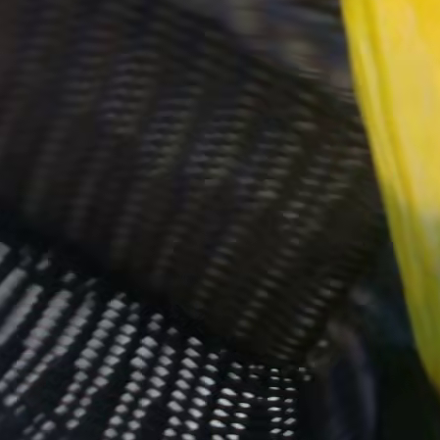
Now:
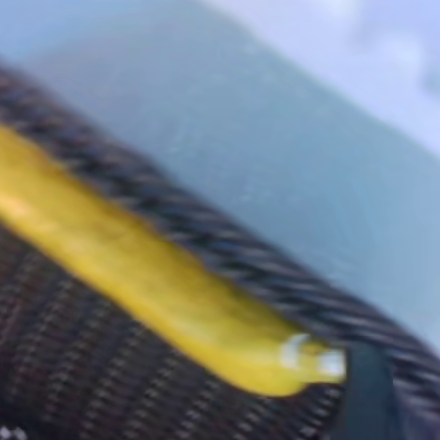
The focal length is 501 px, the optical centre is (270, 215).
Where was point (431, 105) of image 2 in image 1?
out of view
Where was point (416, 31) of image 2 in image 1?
out of view
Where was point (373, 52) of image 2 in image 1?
out of view
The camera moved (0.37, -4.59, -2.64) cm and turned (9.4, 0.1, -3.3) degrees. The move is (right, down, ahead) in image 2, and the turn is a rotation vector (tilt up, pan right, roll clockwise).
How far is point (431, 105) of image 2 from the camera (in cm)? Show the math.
Match in image 1: out of view, so can't triangulate
Depth ≈ 28.9 cm
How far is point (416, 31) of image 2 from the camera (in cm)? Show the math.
Match in image 1: out of view, so can't triangulate
Depth ≈ 28.9 cm
